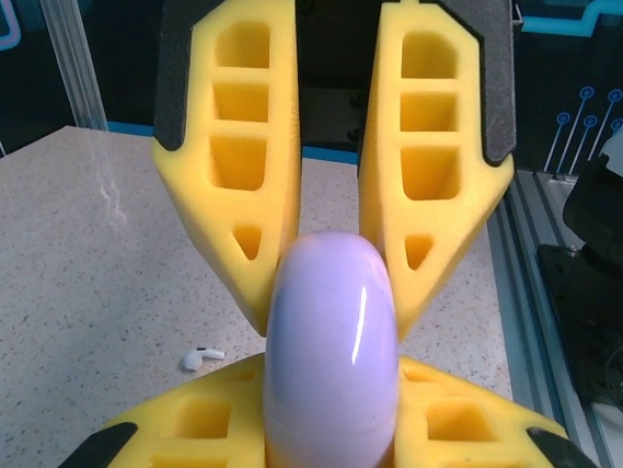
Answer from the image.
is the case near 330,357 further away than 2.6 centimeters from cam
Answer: Yes.
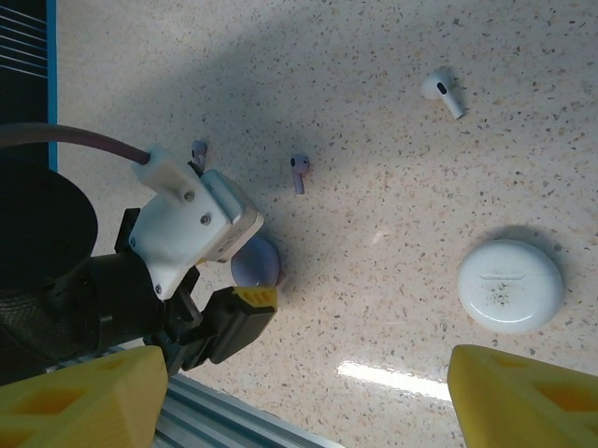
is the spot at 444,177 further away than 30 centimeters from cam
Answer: No.
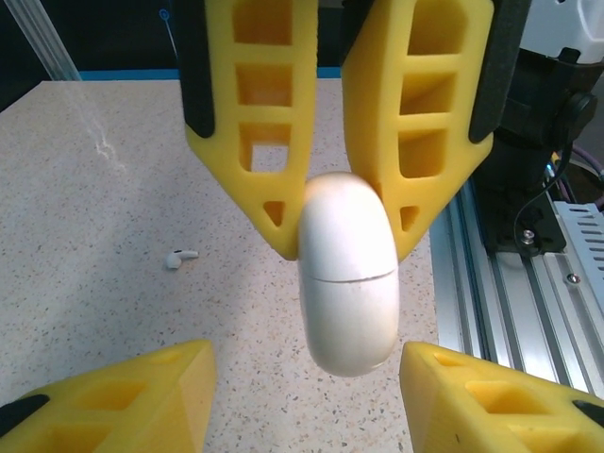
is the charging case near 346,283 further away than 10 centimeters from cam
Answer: No.
